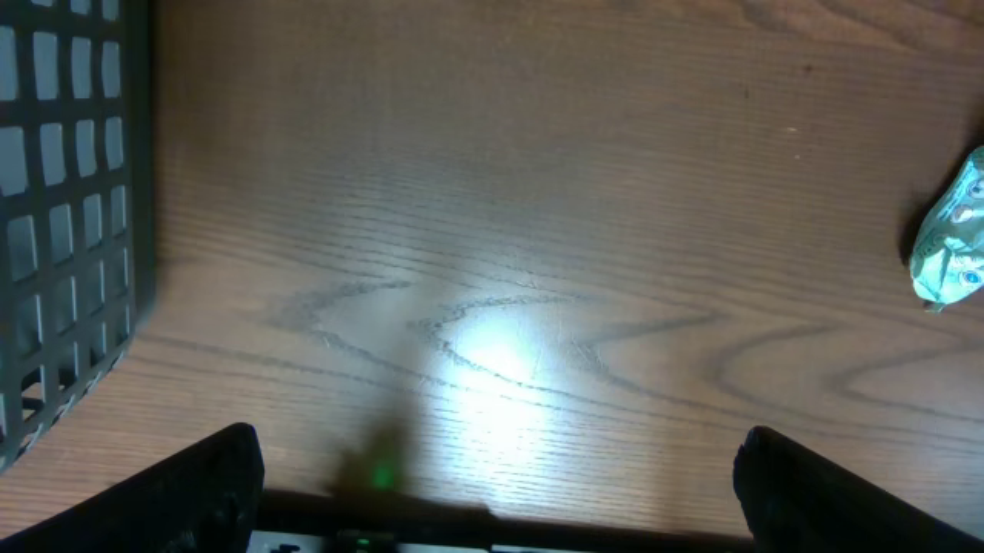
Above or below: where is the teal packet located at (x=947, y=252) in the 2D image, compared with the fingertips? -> Above.
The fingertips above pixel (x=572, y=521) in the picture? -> Yes.
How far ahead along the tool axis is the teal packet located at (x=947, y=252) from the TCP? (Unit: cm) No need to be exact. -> Approximately 21 centimetres.
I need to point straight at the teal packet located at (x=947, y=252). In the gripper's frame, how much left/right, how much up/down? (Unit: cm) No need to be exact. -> 27 centimetres right and 5 centimetres down.
